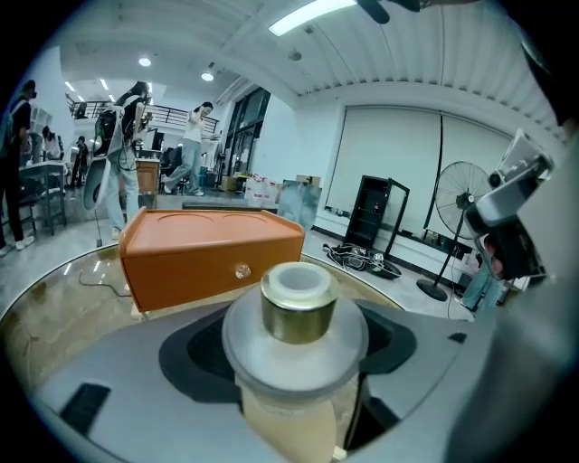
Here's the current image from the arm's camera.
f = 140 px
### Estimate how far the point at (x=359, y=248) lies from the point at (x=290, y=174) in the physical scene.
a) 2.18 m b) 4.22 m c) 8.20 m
a)

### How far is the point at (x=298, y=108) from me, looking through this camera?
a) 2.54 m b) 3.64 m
a)

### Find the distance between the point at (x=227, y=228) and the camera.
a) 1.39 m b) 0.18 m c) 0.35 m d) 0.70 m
b)

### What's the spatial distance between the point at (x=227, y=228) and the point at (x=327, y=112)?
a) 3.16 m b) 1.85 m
a)

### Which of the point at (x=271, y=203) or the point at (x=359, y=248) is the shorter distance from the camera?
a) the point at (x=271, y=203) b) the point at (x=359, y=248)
b)

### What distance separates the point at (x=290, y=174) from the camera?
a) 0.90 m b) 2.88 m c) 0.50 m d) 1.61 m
b)

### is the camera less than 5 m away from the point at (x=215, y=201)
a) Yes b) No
a)

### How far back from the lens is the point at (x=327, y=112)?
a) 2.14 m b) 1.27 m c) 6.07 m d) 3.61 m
a)

